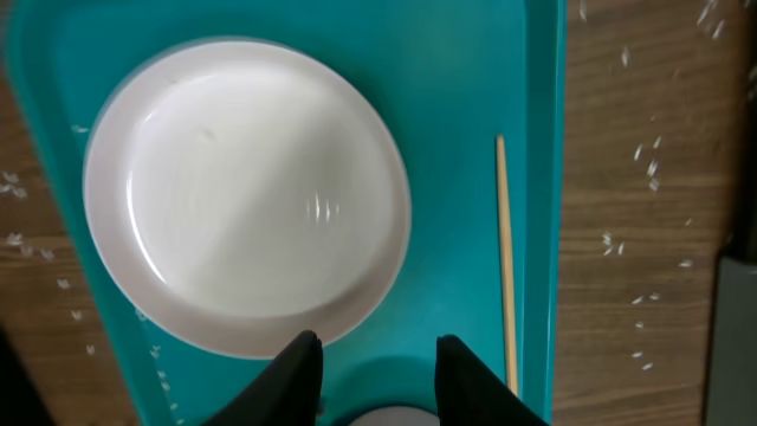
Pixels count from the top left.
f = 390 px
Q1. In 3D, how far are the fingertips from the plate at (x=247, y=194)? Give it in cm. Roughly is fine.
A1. 17 centimetres

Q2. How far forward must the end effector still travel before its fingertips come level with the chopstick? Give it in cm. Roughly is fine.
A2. 14 centimetres

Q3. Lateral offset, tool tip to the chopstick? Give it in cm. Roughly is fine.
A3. 8 centimetres right

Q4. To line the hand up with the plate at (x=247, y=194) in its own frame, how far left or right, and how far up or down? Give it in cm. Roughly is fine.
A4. 8 centimetres left and 2 centimetres down

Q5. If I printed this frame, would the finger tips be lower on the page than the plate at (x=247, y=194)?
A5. yes

